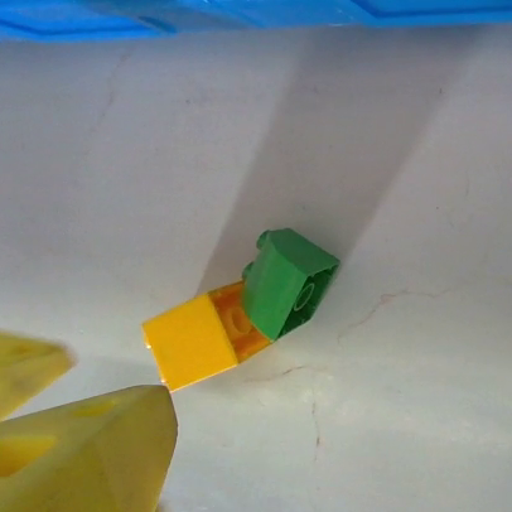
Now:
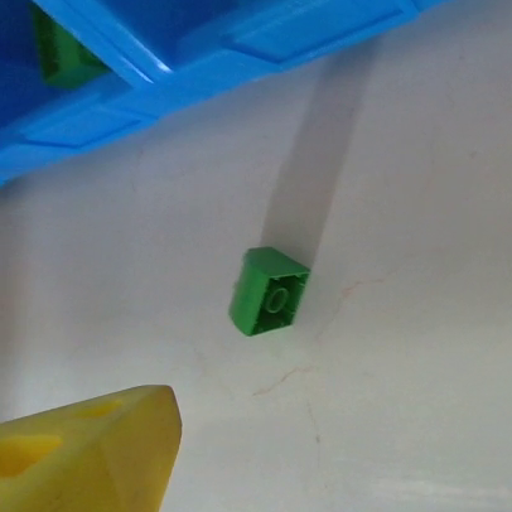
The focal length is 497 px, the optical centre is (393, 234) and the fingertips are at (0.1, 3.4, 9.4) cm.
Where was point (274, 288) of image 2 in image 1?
[306, 285]
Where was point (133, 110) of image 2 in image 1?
[153, 19]
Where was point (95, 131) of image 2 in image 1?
[76, 23]
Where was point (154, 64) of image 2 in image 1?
out of view
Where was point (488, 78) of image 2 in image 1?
out of view
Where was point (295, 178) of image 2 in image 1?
[344, 151]
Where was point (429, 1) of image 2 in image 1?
out of view
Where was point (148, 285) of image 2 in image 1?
[111, 225]
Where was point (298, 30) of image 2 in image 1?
out of view
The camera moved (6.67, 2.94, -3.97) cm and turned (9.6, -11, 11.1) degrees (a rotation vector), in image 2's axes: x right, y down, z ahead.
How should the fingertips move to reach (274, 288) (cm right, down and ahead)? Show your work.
In image 1: (306, 285)
Lens distortion: small
Without the rotation = (306, 285) rotated by (-9.6, 11, -11.1) degrees = (420, 377)
Parallax in x = 420 - 274 = 146 px
Pixels from centre = 420 - 393 = 27 px
Depth = (focal length * move right - pixels from centre * move ahead) / parallax = (497 * 6.67 - 27 * (-3.97)) / 146 = (3314.99 - (-107.19)) / 146 = 3422.18 / 146 = 23.4 cm
Right of the camera = (x - centre x) * depth / focal length = (274 - 393) * 23.4 / 497 = -5.6 cm
Down from the camera = (y - centre y) * depth / focal length = (288 - 234) * 23.4 / 497 = 2.5 cm
Offset = (right, down, depth) - fingertips = (-5.6, 2.5, 23.4) - (0.1, 3.4, 9.4) = (-5.7, -0.9, 14.0) cm
Between the fingers? no
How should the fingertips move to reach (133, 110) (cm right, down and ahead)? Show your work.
In image 1: (153, 19)
Lens distortion: small
Without the rotation = (153, 19) rotated by (-9.6, 11, -11.1) degrees = (245, 158)
Parallax in x = 245 - 133 = 112 px
Pixels from centre = 245 - 393 = -148 px
Depth = (focal length * move right - pixels from centre * move ahead) / parallax = (497 * 6.67 - (-148) * (-3.97)) / 112 = (3314.99 - 587.56) / 112 = 2727.43 / 112 = 24.4 cm
Right of the camera ≈ -13.0 cm
Down from the camera ≈ -6.1 cm
Offset = (right, down, depth) - fingertips = (-13.0, -6.1, 24.4) - (0.1, 3.4, 9.4) = (-13.1, -9.5, 15.0) cm
Between the fingers? no
